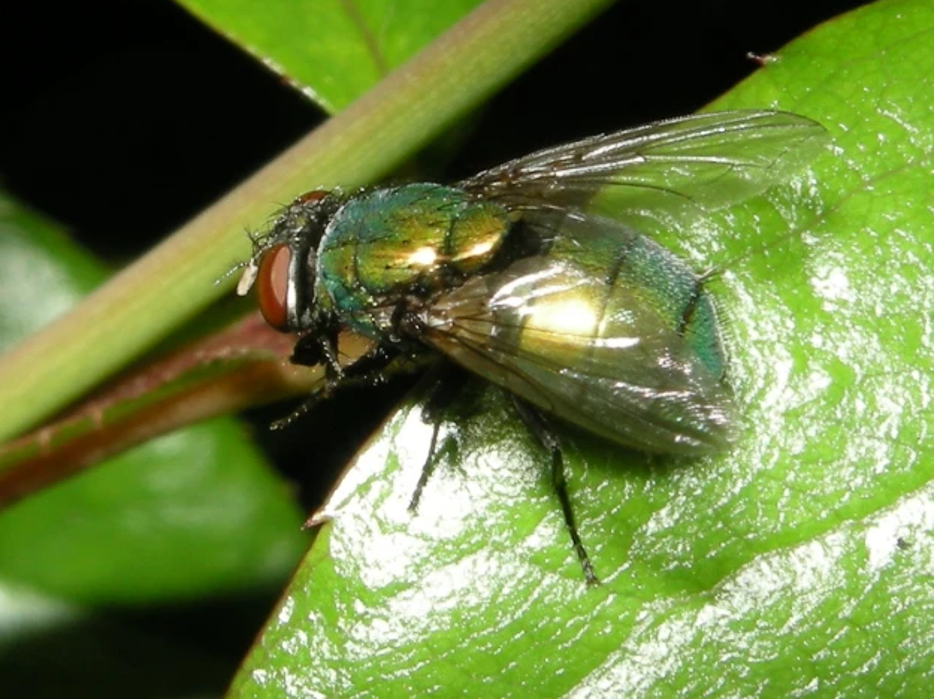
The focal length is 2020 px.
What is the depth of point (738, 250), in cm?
3.2
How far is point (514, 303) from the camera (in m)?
0.035
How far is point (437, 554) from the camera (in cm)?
3.0
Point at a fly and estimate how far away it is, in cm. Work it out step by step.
Location: (538, 281)
Edge pixels: (242, 294), (821, 147)
Apparent span = √((821 − 242)² + (294 − 147)²) = 597 px
Real span ≈ 1.0 cm
Distance from the camera = focal length × real span / apparent span = 2020 × 1.0 / 597 = 3.4 cm
